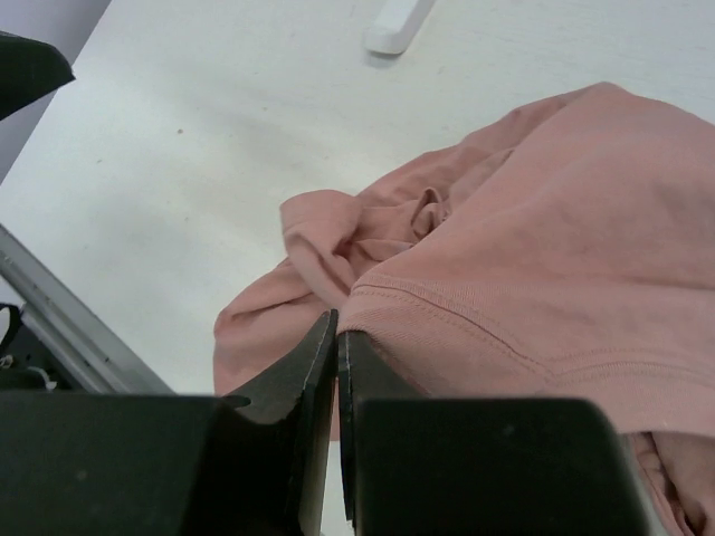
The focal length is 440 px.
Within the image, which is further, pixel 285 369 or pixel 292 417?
pixel 285 369

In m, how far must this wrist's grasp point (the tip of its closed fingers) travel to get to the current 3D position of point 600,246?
0.119

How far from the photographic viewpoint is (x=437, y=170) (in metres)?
0.318

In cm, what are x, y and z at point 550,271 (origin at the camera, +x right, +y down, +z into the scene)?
(8.2, -0.1, 18.6)

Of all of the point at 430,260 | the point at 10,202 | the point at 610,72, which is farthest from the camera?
the point at 10,202

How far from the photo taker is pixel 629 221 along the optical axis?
0.185 m

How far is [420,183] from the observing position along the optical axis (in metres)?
0.321

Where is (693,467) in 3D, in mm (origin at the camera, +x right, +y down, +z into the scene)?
(158, 91, 204)

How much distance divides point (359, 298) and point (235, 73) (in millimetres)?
395

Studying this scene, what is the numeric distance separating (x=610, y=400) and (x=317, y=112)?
1.075 feet

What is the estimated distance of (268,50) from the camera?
0.440 m

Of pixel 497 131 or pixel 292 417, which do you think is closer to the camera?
pixel 292 417

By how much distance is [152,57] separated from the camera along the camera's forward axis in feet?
1.681

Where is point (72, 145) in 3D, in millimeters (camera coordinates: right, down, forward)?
(-353, -159, 533)

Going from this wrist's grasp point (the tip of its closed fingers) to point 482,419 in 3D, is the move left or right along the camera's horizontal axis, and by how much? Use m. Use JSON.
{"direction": "right", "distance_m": 0.016}

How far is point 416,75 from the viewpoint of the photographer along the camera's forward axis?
14.41 inches

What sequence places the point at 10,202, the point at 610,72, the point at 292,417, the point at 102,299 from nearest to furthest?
the point at 292,417, the point at 610,72, the point at 102,299, the point at 10,202

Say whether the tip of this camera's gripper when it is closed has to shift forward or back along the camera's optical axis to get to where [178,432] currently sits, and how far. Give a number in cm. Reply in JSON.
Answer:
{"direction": "back", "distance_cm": 11.2}

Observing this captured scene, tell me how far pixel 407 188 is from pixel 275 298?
130 mm

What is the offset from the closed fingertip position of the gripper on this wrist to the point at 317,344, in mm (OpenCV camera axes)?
(-4, 2, -34)

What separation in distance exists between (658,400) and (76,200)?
574mm

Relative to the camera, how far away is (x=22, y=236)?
20.81 inches

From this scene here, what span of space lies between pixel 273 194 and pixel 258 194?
1.6 centimetres

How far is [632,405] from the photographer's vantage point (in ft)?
0.588

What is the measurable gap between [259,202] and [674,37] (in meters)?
0.336

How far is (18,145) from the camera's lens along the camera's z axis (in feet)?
1.932

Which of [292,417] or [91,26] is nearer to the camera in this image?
[292,417]
